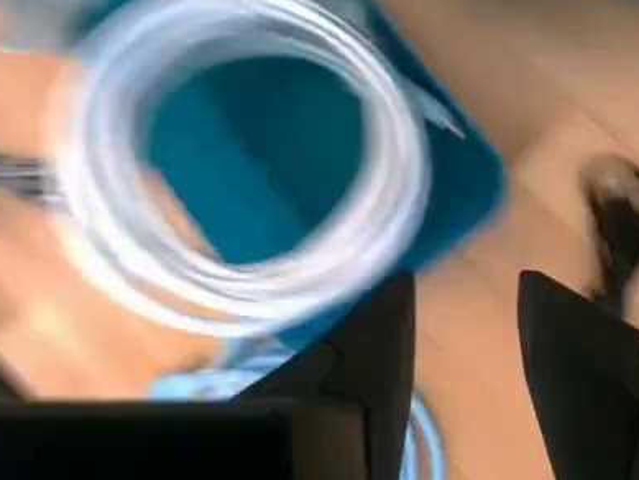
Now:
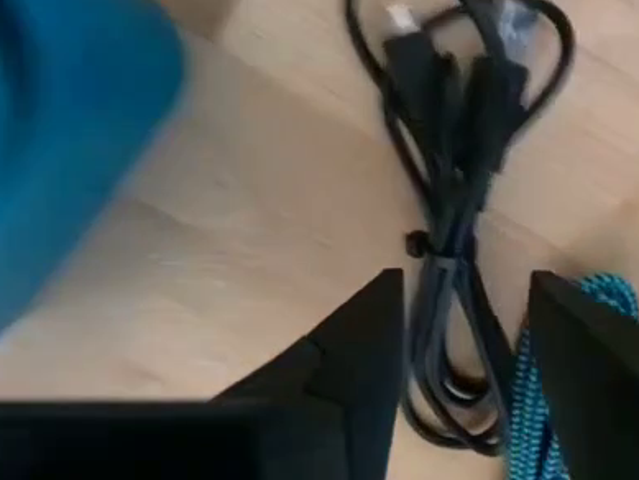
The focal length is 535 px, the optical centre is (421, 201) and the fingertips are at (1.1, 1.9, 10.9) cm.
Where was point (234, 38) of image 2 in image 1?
[527, 176]
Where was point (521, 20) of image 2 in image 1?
out of view
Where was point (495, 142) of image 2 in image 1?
out of view
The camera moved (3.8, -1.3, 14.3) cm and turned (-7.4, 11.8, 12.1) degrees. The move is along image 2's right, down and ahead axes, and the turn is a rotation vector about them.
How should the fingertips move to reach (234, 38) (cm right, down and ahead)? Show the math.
In image 1: (527, 176)
Lens distortion: small
Without the rotation = (527, 176) rotated by (7.4, -11.8, -12.1) degrees = (402, 97)
Disparity in x = 402 - 234 = 168 px
Pixels from centre = 402 - 421 = -19 px
Depth = (focal length * move right - pixels from centre * move ahead) / disparity = (535 * 3.8 - (-19) * 14.3) / 168 = (2033 - (-271.7)) / 168 = 2304.7 / 168 = 13.7 cm
Right of the camera = (x - centre x) * depth / focal length = (234 - 421) * 13.7 / 535 = -4.8 cm
Down from the camera = (y - centre y) * depth / focal length = (38 - 201) * 13.7 / 535 = -4.2 cm
From the fingertips = (right, down, depth) - fingertips = (-4.8, -4.2, 13.7) - (1.1, 1.9, 10.9) = (-5.9, -6.1, 2.8) cm
Would closing now pinch that exact spot? no
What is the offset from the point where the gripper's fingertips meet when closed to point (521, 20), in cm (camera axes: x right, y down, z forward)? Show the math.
In image 1: out of view, so can't triangulate
Depth by eye ~ 13.4 cm
Right of the camera = (x - centre x) * depth / focal length = (521 - 421) * 13.4 / 535 = 2.5 cm
Down from the camera = (y - centre y) * depth / focal length = (20 - 201) * 13.4 / 535 = -4.5 cm
From the fingertips = (right, down, depth) - fingertips = (2.5, -4.5, 13.4) - (1.1, 1.9, 10.9) = (1.4, -6.4, 2.5) cm
Would closing now pinch that exact spot? no
